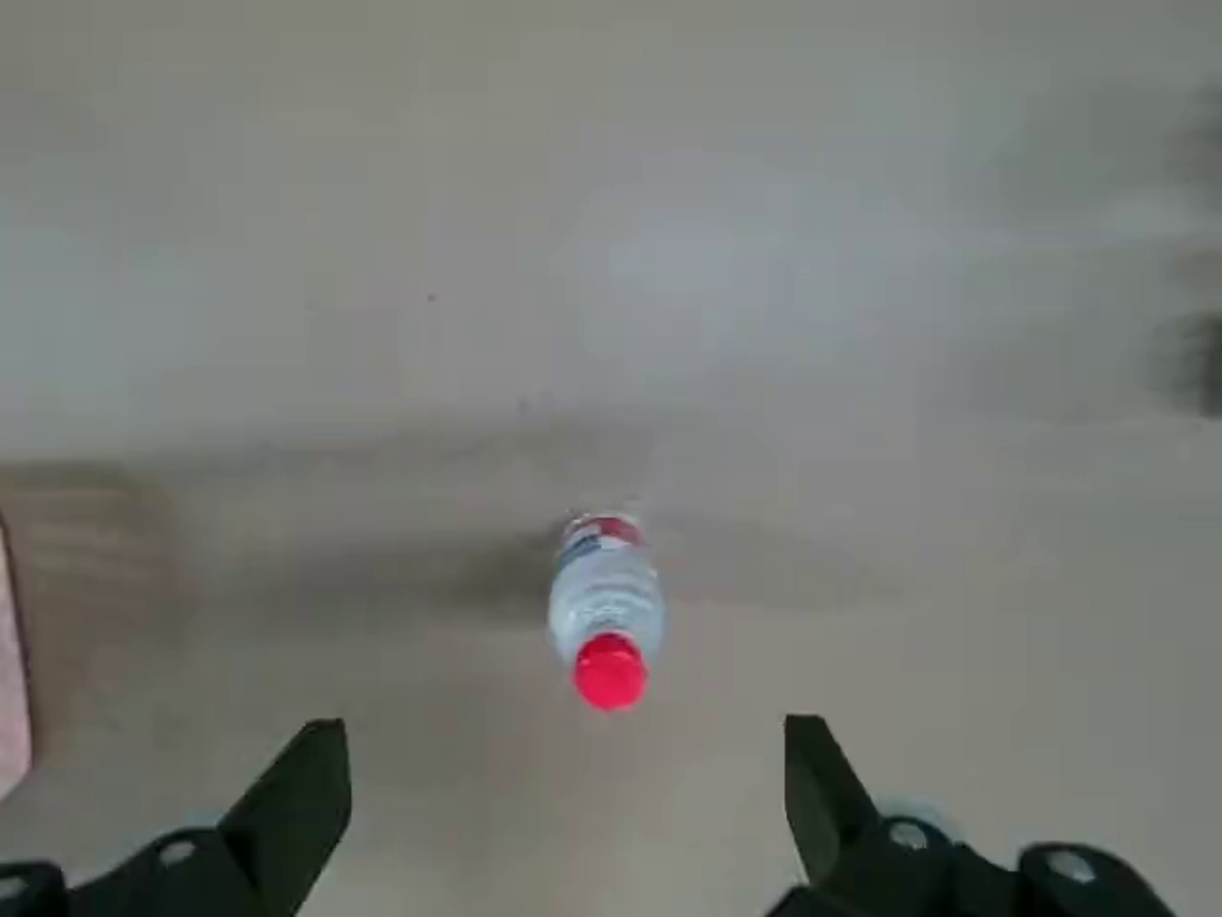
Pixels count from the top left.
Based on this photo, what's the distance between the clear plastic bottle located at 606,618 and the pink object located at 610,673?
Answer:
roughly 3.8 cm
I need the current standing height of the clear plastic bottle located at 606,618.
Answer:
roughly 19.2 cm
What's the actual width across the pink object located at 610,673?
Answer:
roughly 3.4 cm
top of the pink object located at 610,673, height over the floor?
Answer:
roughly 19.3 cm
